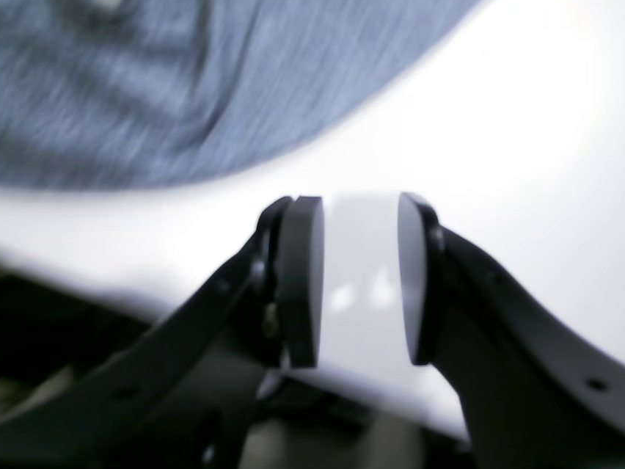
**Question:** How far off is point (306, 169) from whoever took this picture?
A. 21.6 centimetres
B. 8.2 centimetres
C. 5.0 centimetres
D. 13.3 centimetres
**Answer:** A. 21.6 centimetres

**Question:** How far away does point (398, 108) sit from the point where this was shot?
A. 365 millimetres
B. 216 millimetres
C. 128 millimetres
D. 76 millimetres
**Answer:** B. 216 millimetres

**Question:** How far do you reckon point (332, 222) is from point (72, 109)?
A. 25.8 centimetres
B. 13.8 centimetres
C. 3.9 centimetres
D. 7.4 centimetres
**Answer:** B. 13.8 centimetres

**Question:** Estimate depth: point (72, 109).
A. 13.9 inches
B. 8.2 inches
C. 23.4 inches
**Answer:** B. 8.2 inches

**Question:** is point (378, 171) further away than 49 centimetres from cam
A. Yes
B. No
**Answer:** B. No

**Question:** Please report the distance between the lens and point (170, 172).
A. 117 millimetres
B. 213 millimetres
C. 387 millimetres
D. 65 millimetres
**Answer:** B. 213 millimetres

